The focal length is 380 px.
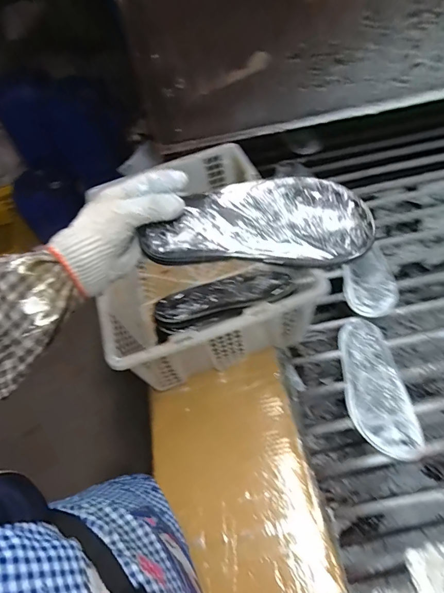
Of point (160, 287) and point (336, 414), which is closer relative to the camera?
point (336, 414)

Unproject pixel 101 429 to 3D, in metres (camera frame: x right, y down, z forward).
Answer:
(-0.498, 0.548, 1.557)

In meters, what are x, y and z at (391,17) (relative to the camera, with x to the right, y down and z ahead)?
(0.338, -0.555, 0.753)

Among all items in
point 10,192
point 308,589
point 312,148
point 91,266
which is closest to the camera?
point 91,266

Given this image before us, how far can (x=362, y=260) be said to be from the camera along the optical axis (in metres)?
0.81

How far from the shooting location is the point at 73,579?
0.805 feet

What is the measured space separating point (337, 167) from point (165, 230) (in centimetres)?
84.7

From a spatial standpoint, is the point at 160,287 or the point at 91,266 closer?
the point at 91,266

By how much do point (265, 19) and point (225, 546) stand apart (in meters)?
0.89

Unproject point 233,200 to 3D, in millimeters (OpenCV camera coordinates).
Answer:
(14, -112, 441)

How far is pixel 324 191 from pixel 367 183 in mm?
732

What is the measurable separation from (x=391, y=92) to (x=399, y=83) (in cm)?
2.4

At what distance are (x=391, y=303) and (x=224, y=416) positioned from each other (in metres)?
0.40

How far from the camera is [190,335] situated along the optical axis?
1.804 feet

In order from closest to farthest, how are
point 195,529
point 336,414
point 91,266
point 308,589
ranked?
point 91,266 → point 308,589 → point 195,529 → point 336,414

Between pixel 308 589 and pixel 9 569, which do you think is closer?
pixel 9 569

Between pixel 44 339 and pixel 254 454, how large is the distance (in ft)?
1.25

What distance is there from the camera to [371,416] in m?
0.63

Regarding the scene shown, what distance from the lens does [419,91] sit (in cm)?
86.1

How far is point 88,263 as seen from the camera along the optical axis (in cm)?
37.5

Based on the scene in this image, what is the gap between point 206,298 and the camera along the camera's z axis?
63.8cm

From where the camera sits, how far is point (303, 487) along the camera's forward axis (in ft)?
1.81

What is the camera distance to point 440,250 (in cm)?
110.2
